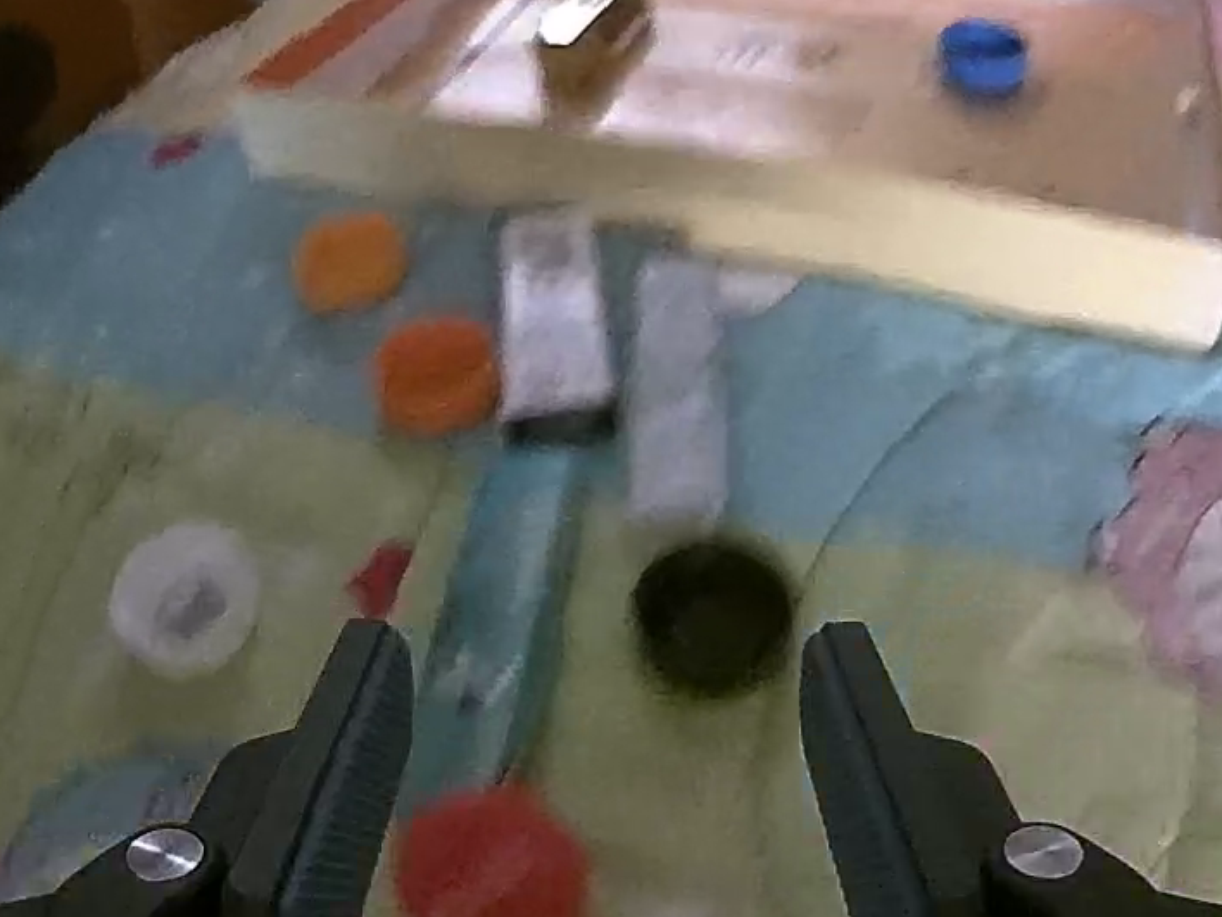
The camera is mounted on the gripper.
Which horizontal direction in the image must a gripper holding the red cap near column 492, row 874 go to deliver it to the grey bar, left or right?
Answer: right
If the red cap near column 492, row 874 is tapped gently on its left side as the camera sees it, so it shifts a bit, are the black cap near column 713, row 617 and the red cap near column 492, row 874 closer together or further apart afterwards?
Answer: closer together
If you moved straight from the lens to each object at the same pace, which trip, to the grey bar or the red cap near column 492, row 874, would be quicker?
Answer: the red cap
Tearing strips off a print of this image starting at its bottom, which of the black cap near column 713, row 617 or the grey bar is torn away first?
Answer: the black cap
